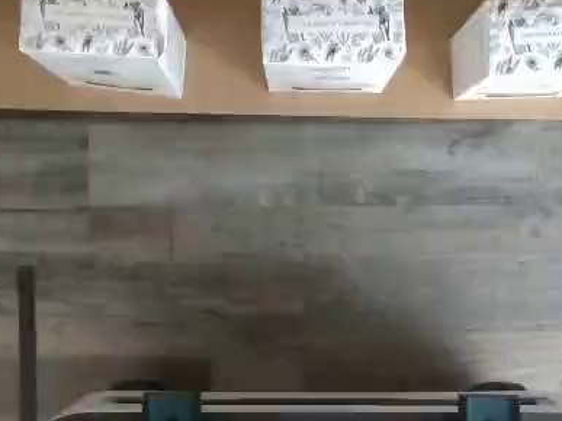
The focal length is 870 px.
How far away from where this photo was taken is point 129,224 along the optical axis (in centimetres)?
101.2

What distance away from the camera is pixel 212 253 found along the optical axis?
1008 mm

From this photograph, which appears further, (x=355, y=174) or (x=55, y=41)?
(x=355, y=174)

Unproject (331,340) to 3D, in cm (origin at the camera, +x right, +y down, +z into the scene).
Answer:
(5.9, 15.0, 100.3)

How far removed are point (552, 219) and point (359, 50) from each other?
0.369 m

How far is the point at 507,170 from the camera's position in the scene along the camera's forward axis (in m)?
1.004

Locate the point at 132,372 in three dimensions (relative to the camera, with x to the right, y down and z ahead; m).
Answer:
(-0.172, 0.188, 1.008)

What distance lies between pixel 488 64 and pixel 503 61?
0.041 feet

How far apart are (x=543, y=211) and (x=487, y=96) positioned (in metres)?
0.172

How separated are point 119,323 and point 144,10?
0.396 metres

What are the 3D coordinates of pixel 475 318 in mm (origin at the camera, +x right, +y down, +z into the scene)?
(222, 123, 999)

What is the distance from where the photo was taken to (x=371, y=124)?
1010 mm

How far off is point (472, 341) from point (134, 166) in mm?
438

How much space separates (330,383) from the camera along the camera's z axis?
3.288 ft

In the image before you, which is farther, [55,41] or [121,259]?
[121,259]

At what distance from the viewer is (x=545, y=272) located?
3.277 feet

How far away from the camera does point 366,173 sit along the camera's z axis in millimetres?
1007

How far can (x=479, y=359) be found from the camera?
0.998m

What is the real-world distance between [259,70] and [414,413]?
1.422 ft

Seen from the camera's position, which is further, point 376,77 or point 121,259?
point 121,259

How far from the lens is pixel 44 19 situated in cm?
76.2
